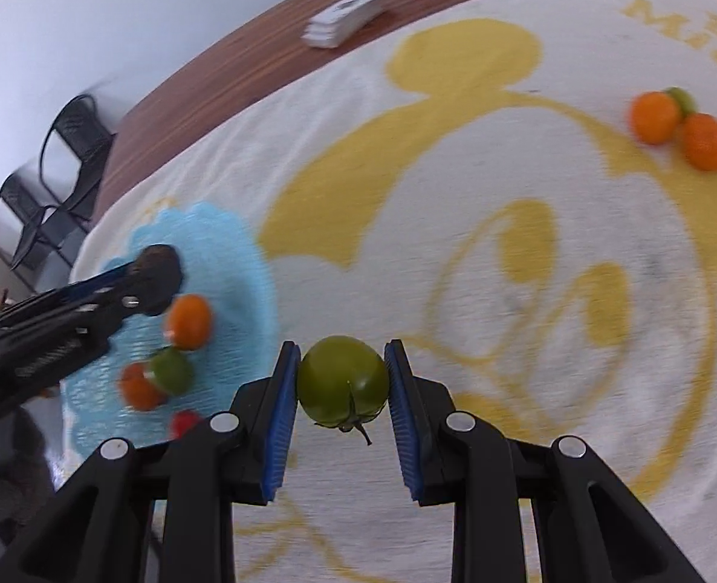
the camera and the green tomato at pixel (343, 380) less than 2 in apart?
no
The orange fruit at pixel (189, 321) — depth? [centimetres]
about 23.8 cm
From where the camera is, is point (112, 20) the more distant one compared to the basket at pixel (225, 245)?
yes
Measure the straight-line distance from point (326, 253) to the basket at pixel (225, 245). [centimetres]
about 7.0 cm
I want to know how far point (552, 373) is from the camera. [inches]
about 6.6 in
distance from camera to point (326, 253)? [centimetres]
about 25.3 cm
